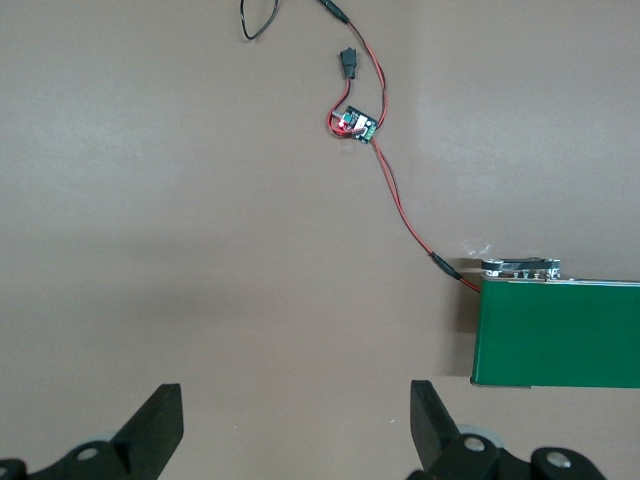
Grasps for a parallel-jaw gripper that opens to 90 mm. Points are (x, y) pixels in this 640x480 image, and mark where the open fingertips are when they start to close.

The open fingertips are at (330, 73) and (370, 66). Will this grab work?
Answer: Yes

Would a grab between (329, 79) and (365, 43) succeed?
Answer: Yes

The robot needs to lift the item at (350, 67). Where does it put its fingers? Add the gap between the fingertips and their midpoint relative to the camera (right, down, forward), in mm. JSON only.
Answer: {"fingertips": [[334, 67], [363, 60]], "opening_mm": 41, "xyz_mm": [36, -250, 533]}

